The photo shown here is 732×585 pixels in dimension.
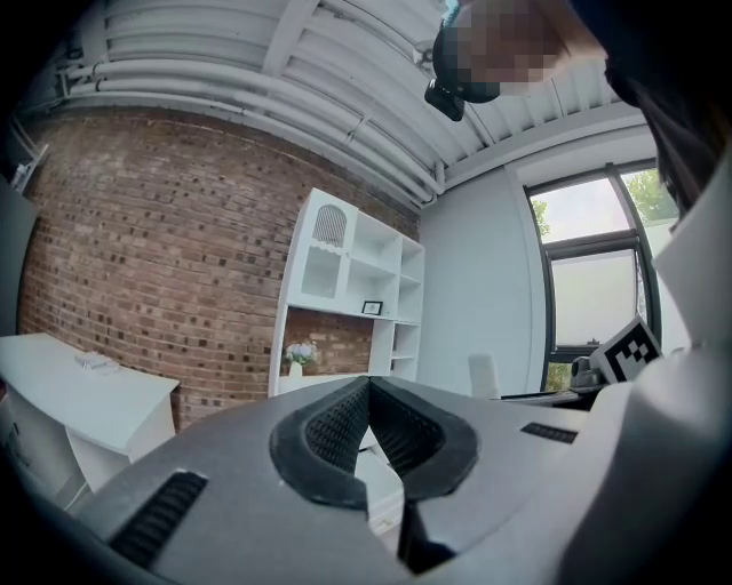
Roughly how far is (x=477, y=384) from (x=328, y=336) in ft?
3.520

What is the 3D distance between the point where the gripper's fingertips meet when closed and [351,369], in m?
1.250

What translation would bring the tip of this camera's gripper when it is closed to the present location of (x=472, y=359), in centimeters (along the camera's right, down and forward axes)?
(12.8, 3.5, 7.9)

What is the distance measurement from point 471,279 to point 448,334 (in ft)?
1.640

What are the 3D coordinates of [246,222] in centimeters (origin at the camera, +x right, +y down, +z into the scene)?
(-72.5, -41.4, 88.8)

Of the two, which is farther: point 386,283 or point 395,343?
point 395,343

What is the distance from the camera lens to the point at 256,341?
884 millimetres

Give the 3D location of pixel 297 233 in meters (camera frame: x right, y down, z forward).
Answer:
(-0.364, -0.305, 0.869)

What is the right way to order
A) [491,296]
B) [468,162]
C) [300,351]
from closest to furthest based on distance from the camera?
[300,351], [491,296], [468,162]

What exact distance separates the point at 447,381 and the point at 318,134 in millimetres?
2219

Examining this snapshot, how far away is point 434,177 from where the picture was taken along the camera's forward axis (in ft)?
5.094

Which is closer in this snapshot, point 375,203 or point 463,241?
point 463,241

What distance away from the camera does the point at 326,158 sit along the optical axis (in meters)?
1.250

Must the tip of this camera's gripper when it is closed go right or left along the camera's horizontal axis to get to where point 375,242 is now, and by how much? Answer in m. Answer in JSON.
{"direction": "right", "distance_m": 0.075}

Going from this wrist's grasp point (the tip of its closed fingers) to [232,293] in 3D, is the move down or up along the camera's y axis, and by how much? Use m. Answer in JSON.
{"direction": "up", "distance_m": 0.036}

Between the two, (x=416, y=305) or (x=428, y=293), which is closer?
(x=416, y=305)

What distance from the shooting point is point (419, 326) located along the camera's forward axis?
4.163 feet

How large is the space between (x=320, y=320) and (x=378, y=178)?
1.407 meters

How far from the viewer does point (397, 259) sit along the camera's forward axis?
120.2 cm

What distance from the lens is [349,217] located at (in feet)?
3.149

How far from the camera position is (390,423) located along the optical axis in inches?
3.25

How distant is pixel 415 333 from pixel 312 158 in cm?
163.1

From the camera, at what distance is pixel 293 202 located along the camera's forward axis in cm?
107.3

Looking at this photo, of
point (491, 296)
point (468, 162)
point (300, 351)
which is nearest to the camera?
point (300, 351)

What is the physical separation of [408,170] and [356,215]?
106.4 centimetres

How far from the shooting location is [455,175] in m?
1.414

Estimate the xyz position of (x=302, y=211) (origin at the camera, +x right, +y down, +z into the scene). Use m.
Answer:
(-0.378, -0.470, 0.949)
